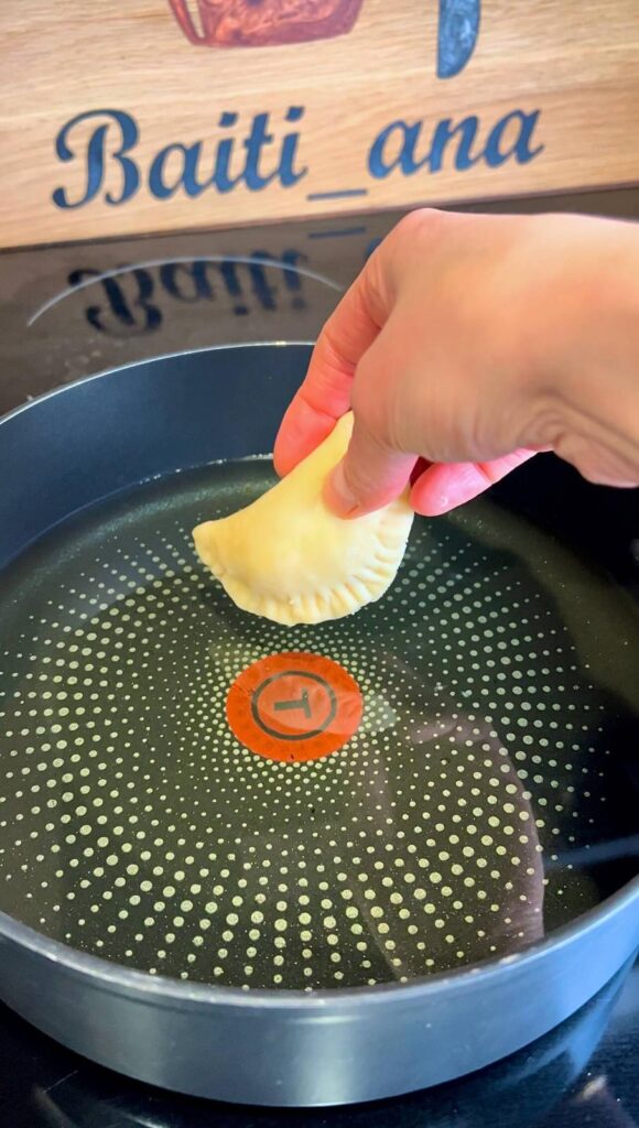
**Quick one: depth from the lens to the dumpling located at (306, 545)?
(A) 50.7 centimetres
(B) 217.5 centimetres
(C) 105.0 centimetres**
(A) 50.7 centimetres

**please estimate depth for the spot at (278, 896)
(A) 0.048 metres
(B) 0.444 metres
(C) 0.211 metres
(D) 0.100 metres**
(B) 0.444 metres

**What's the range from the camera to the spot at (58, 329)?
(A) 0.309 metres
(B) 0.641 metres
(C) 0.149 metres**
(B) 0.641 metres

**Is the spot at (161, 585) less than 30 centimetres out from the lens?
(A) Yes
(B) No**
(B) No

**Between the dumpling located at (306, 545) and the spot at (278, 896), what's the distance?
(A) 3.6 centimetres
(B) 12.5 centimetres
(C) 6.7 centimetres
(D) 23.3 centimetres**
(B) 12.5 centimetres

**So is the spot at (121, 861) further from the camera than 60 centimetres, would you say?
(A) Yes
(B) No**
(B) No

